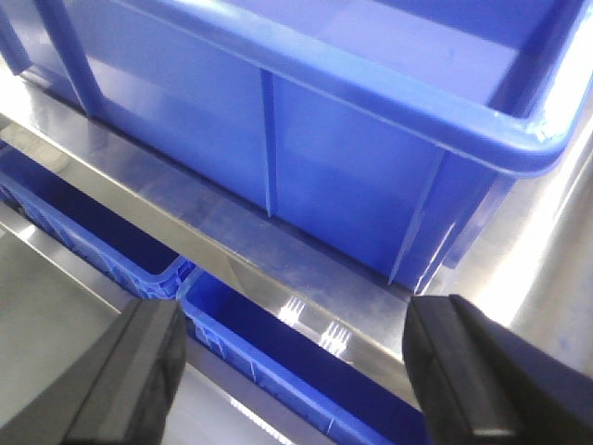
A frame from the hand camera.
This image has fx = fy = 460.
Q: Tell me which of the spot at <315, 36> and the spot at <474, 383> is more distant from the lens.
A: The spot at <315, 36>.
Q: Can you tell me whether the spot at <41, 319> or the spot at <356, 184> is closer to the camera?
A: The spot at <356, 184>.
Q: Compute the depth of the spot at <450, 226> in camera coordinates. (in cm) Roughly is fine.
A: Approximately 26 centimetres.
Q: Please tell me the depth of the spot at <236, 69> as seen from the camera. (in cm) Roughly is fine.
A: Approximately 26 centimetres.
Q: The spot at <236, 69> and the spot at <315, 36>: distance? (in cm) Roughly is fine.
A: Approximately 26 centimetres.
Q: Is it more than 20 centimetres from the camera to the spot at <195, 222>?
A: Yes.
Q: What's the distance between the spot at <41, 319> and the spot at <474, 383>? (in cm) Roughly is fine.
A: Approximately 128 centimetres.
